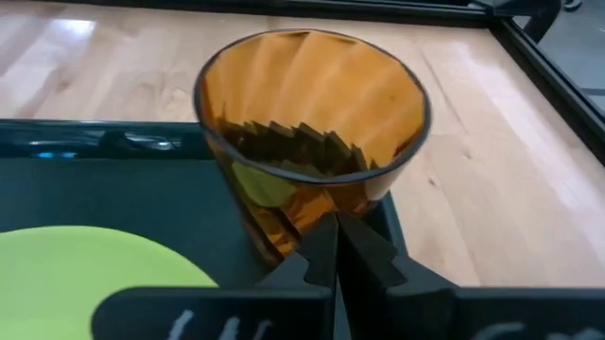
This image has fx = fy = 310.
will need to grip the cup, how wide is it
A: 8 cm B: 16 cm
A
